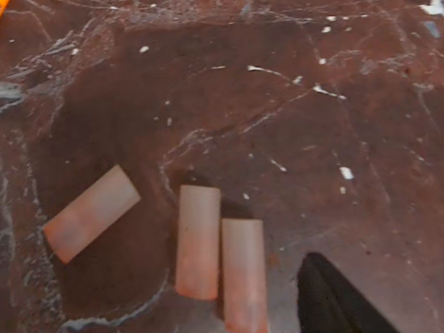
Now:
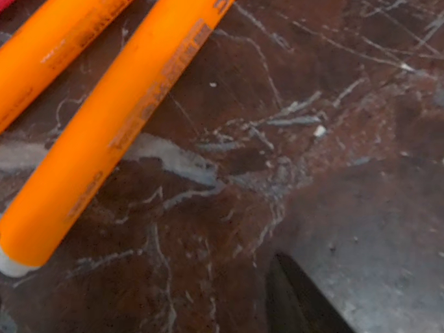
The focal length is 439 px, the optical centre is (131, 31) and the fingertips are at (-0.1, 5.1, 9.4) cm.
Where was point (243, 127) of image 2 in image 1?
[32, 60]
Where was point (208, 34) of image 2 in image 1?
[1, 10]
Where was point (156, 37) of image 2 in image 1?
out of view
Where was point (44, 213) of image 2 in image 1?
out of view
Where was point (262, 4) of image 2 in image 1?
out of view
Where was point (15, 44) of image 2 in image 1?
out of view
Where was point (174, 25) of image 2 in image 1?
out of view
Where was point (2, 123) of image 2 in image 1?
out of view
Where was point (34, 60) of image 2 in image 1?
out of view
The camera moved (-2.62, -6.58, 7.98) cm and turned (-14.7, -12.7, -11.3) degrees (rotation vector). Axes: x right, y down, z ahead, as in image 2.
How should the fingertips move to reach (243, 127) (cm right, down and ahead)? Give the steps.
In image 1: (32, 60)
Lens distortion: small
With the camera's turn undone = (32, 60) rotated by (14.7, 12.7, 11.3) degrees = (137, -63)
Parallax in y = -63 − 127 = -190 px
Pixels from centre = -63 − 31 = -94 px
Depth = (focal length × move down − pixels from centre × move ahead) ÷ parallax = (439 × (-6.58) − (-94) × 7.98) ÷ (-190) = (-2888.62 − (-750.12)) ÷ (-190) = -2138.5 ÷ (-190) = 11.3 cm
Right of the camera ≈ 2.9 cm
Down from the camera ≈ 2.3 cm
From the fingertips = (right, down, depth) − fingertips = (2.9, 2.3, 11.3) − (-0.1, 5.1, 9.4) = (3.0, -2.8, 1.9) cm
If I closed now, would that point be between the fingertips? no
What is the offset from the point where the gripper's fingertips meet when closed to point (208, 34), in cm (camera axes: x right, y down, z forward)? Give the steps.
In image 1: (1, 10)
Lens distortion: small
With the camera's turn undone = (1, 10) rotated by (14.7, 12.7, 11.3) degrees = (116, -120)
Parallax in y = -120 − 34 = -154 px
Pixels from centre = -120 − 31 = -151 px
Depth = (focal length × move down − pixels from centre × move ahead) ÷ parallax = (439 × (-6.58) − (-151) × 7.98) ÷ (-154) = (-2888.62 − (-1204.98)) ÷ (-154) = -1683.64 ÷ (-154) = 10.9 cm
Right of the camera = (x − centre x) × depth ÷ focal length = (208 − 131) × 10.9 ÷ 439 = 1.9 cm
Down from the camera = (y − centre y) × depth ÷ focal length = (34 − 31) × 10.9 ÷ 439 = 0.1 cm
From the fingertips = (right, down, depth) − fingertips = (1.9, 0.1, 10.9) − (-0.1, 5.1, 9.4) = (2.0, -5.0, 1.5) cm
If I closed now, would that point be between the fingertips? no
